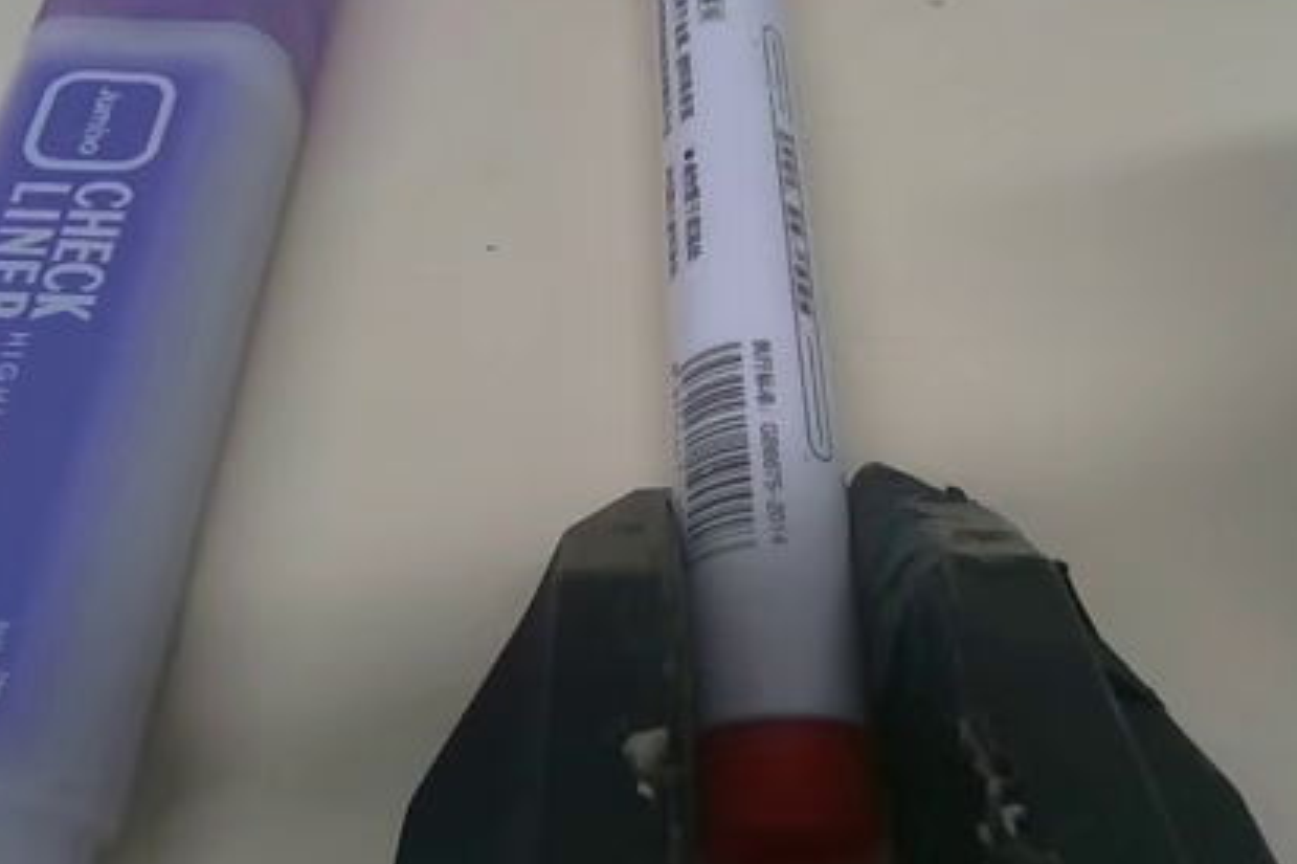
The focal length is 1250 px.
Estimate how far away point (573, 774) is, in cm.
6.4
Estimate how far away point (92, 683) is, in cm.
8.6
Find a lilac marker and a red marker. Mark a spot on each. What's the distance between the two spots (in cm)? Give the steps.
Lilac marker: pixel (17, 441), depth ≈ 9.1 cm
Red marker: pixel (748, 322), depth ≈ 10.3 cm
Difference across the image ≈ 5.5 cm
Depth difference = 10.3 - 9.1 = 1.2 cm
Total distance = √(difference across the image² + depth difference²) = √(5.5² + 1.2²) = 5.6 cm
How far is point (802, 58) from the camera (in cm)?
14.2
